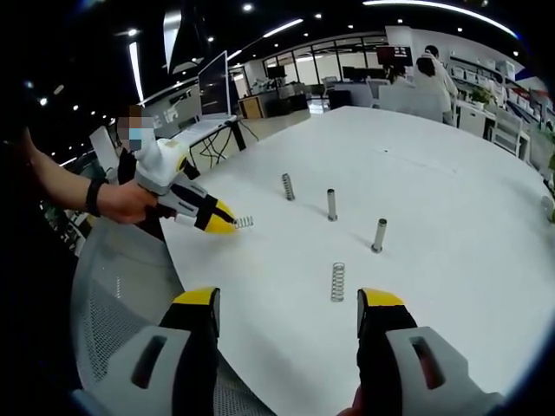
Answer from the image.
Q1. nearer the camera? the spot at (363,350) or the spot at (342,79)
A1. the spot at (363,350)

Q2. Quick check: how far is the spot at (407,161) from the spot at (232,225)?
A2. roughly 45.5 centimetres

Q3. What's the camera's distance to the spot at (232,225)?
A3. roughly 29.4 centimetres

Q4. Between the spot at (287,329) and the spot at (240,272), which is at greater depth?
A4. the spot at (240,272)

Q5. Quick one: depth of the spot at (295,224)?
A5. roughly 32.5 centimetres

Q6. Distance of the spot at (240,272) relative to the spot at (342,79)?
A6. roughly 631.2 centimetres

